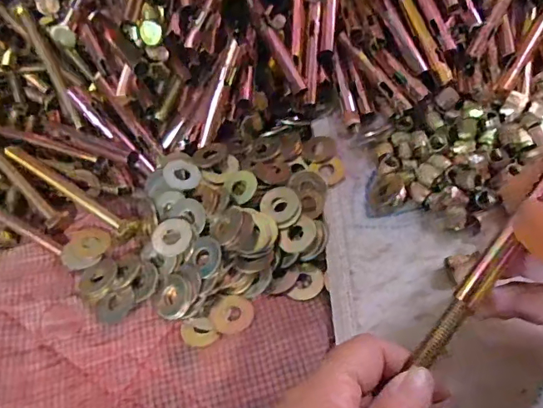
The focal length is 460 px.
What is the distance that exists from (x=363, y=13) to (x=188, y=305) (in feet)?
0.778

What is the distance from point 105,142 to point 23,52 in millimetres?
116

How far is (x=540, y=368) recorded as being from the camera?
0.743 feet

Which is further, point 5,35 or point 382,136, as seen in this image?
point 5,35

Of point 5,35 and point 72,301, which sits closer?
point 72,301

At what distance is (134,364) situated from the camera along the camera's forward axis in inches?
10.11

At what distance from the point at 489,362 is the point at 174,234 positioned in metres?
0.190

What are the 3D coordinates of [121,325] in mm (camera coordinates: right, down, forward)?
(-85, 70, 271)

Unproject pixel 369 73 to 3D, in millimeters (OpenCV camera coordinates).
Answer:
(71, -94, 331)

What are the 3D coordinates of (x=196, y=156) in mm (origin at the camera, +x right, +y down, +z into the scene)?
(-51, -33, 320)

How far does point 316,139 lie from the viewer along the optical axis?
323mm

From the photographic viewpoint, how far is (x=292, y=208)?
0.288 m

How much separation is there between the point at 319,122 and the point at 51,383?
232 mm

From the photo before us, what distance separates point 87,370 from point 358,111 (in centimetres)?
23.8

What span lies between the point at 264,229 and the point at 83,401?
0.134 m

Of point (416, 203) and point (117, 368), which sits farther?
point (416, 203)

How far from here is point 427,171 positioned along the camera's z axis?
284mm

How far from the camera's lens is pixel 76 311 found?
280 millimetres

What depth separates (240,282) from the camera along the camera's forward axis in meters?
0.282

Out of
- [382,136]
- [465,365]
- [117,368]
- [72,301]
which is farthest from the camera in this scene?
[382,136]

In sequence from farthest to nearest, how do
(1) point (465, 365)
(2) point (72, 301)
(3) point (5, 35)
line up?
1. (3) point (5, 35)
2. (2) point (72, 301)
3. (1) point (465, 365)

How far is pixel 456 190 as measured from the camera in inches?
10.64

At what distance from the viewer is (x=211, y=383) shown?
245 millimetres
